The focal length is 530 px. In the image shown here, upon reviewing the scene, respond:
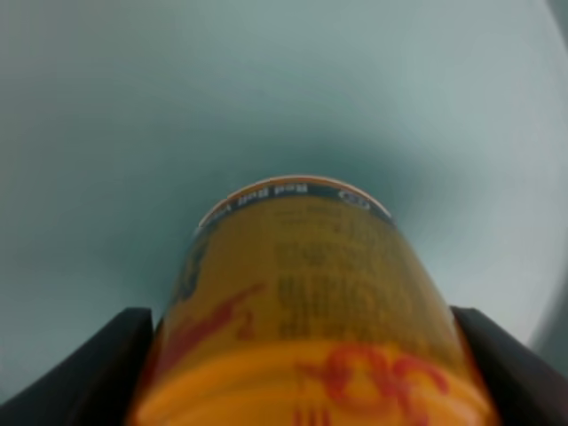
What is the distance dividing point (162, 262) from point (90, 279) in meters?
0.02

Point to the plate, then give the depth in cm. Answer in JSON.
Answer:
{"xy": [267, 80], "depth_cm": 14.5}

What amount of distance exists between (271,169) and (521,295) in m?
0.08

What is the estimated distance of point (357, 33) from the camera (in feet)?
0.46

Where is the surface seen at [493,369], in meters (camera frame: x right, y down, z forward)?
(0.036, 0.026, 0.091)

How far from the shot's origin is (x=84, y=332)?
15.0 centimetres

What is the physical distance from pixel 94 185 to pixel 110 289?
0.03 m

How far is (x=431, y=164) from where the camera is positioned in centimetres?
14.7

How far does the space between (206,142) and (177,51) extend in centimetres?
2.5

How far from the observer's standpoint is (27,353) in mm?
150

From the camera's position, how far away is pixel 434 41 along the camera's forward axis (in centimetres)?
14.0

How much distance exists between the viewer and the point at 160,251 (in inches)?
5.86

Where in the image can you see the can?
(311, 303)

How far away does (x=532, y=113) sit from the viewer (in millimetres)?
142

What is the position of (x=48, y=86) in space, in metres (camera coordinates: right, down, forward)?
(-0.062, -0.034, 0.143)

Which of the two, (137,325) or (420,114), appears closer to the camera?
(137,325)

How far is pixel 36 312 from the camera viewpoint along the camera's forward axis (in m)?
0.15

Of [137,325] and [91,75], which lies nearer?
[137,325]
